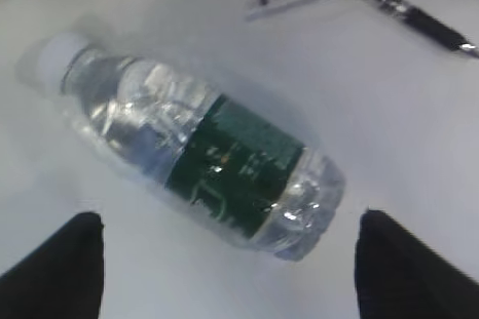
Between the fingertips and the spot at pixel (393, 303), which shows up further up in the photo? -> The fingertips
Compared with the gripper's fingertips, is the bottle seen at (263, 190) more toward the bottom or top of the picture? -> Top
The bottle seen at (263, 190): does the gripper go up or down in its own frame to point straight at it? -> Down
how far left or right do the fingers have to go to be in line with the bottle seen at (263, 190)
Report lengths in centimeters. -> Right 2 cm
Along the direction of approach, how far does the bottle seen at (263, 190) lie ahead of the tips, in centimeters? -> Approximately 12 cm
